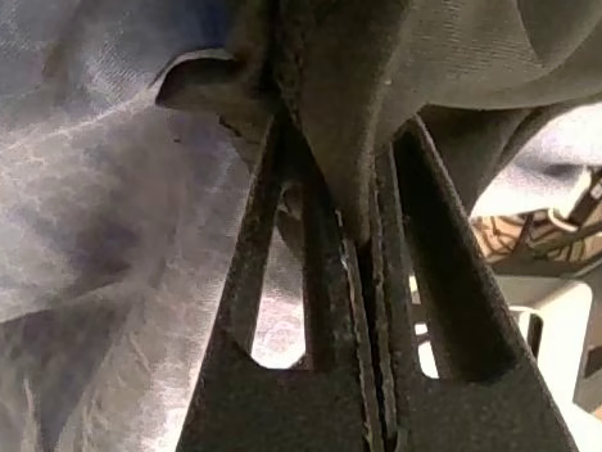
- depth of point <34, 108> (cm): 11.3
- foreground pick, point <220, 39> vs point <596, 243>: point <220, 39>
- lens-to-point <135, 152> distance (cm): 14.5
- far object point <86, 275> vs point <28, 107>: point <86, 275>
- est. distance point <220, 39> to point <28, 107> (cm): 2.8
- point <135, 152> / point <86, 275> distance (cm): 4.0
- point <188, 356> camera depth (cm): 16.8
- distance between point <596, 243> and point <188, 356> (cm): 45.9
